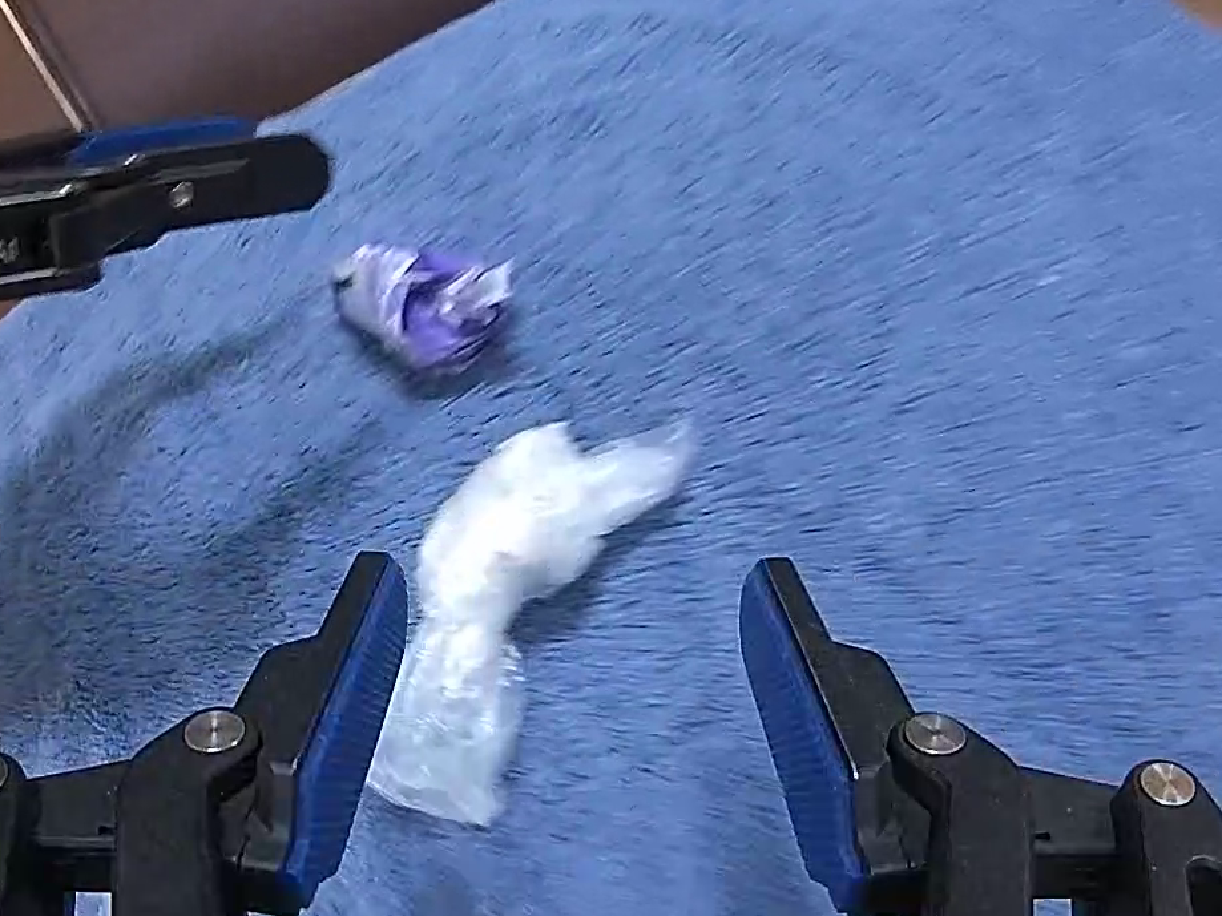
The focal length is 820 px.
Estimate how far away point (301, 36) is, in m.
0.431
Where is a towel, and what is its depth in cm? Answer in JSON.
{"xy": [1021, 283], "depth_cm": 22.5}
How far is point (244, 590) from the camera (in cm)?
21.6
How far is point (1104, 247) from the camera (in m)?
0.225
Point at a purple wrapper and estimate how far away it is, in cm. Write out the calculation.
Location: (430, 303)
Edges: (405, 368), (430, 248)
Apparent size = sqrt((430 - 405)^2 + (368 - 248)^2) = 123 px
Real size ≈ 3.7 cm
Depth = focal length * real size / apparent size = 820 * 3.7 / 123 = 24.7 cm
